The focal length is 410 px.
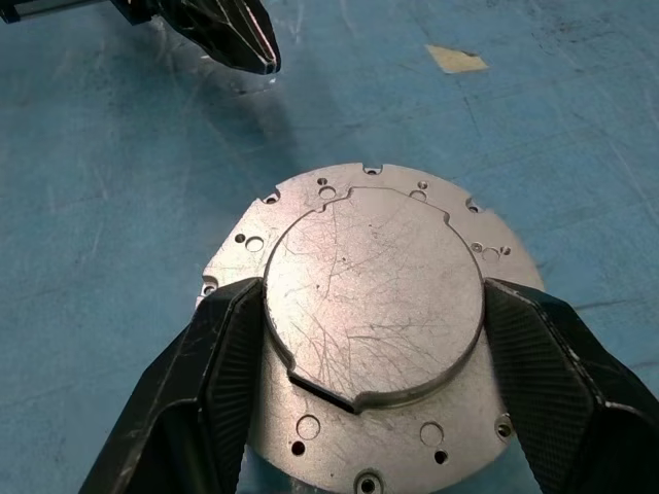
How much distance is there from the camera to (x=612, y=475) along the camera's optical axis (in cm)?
6.1

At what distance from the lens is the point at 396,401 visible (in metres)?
0.08

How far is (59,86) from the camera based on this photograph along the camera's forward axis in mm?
217

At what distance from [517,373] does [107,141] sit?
0.20 meters

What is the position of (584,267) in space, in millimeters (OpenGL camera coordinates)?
(98, -7, -153)

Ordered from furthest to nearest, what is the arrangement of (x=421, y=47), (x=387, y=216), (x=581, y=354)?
(x=421, y=47), (x=387, y=216), (x=581, y=354)

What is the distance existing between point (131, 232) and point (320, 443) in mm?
124

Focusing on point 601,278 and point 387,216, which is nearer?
point 387,216

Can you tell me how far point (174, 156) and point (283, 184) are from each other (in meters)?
0.09

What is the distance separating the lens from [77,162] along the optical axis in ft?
0.61

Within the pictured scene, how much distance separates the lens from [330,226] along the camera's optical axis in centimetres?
10.6

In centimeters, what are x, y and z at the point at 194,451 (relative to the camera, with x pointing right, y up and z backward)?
(-2.0, -3.1, -6.1)

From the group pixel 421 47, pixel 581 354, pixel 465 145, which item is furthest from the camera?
pixel 421 47

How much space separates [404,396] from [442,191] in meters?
0.06

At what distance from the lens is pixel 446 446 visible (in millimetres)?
81

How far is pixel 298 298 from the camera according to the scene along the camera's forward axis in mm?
95

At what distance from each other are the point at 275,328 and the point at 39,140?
7.13 inches

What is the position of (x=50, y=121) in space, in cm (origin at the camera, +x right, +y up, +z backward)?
(-13.9, 6.5, -20.2)

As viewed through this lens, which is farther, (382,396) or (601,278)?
(601,278)

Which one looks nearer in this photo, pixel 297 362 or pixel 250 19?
pixel 297 362

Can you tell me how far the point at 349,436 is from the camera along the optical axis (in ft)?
0.27

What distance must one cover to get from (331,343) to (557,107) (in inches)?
7.14

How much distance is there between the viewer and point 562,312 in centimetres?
7.6
